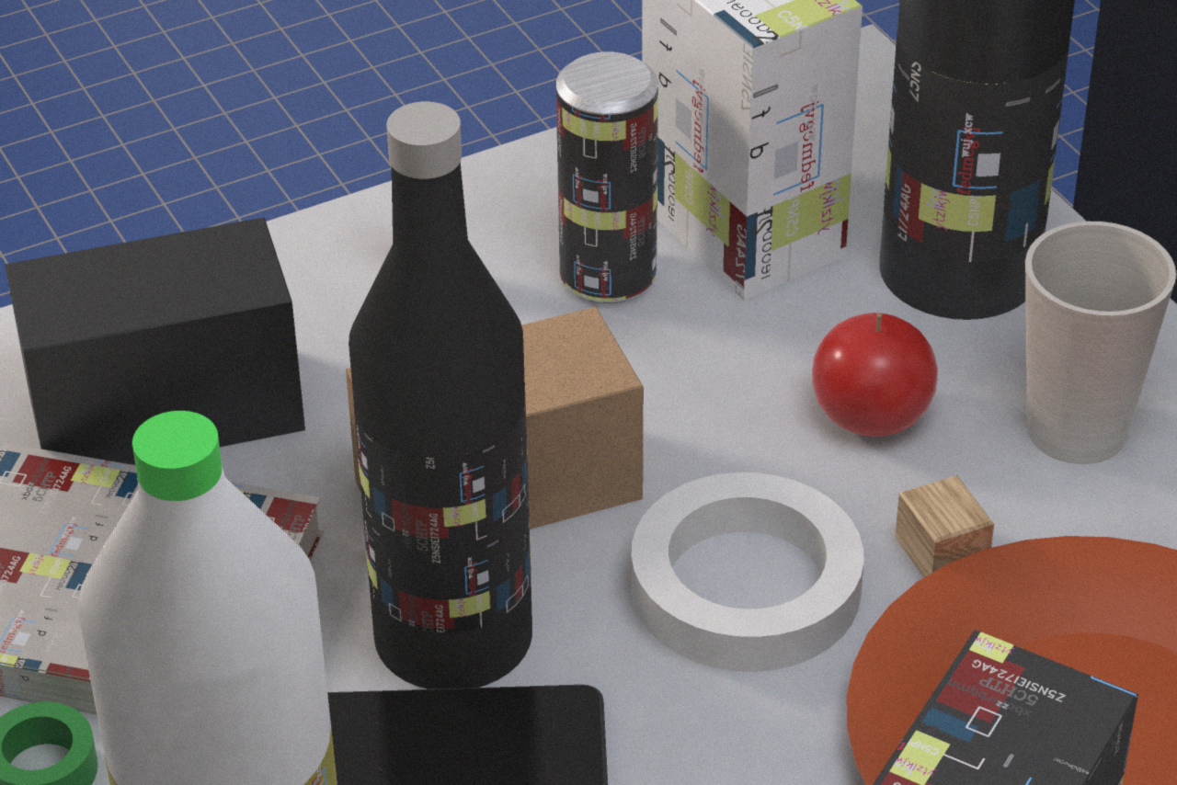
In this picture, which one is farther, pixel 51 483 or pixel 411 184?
pixel 51 483

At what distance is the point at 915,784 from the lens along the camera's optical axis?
1005 mm

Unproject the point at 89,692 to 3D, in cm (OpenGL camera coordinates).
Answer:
(-23.0, -13.9, -130.6)

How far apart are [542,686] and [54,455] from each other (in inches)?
11.18

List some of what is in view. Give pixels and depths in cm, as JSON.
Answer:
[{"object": "cup", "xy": [1091, 346], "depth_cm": 137.4}]

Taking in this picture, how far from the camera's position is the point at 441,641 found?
51.25 inches

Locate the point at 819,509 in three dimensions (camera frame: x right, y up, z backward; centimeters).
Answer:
(11.3, -5.7, -137.9)

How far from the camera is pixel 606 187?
58.16 inches

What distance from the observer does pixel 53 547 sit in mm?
1365

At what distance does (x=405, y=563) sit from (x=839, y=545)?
22.1 centimetres

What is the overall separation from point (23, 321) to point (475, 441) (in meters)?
0.289

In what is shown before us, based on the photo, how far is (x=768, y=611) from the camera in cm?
132.8

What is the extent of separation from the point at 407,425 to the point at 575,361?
0.184 metres

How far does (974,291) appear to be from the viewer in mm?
1509

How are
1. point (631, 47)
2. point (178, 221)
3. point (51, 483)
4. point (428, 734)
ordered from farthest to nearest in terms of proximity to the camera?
point (631, 47), point (178, 221), point (51, 483), point (428, 734)

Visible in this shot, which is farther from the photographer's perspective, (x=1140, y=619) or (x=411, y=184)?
(x=1140, y=619)

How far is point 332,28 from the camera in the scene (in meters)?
3.121

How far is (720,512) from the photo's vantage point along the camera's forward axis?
1391 mm
